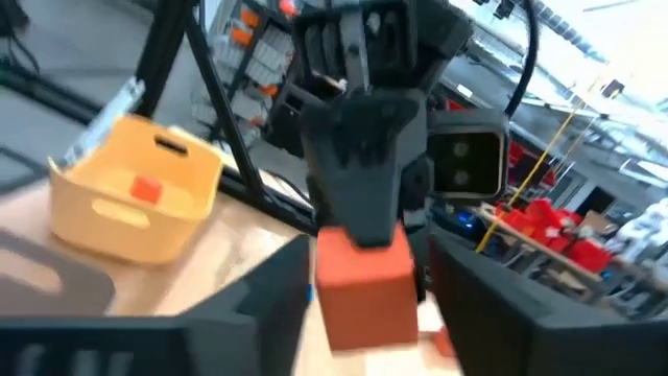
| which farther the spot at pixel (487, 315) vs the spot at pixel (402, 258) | The spot at pixel (402, 258) |
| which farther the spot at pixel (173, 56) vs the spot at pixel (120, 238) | The spot at pixel (173, 56) |
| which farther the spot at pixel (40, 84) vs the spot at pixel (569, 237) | The spot at pixel (569, 237) |
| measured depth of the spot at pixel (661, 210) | 268 cm |
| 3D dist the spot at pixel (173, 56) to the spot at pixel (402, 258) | 51 cm |
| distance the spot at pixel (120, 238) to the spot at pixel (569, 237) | 312 cm |
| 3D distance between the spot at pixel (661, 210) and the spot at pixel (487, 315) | 367 cm |
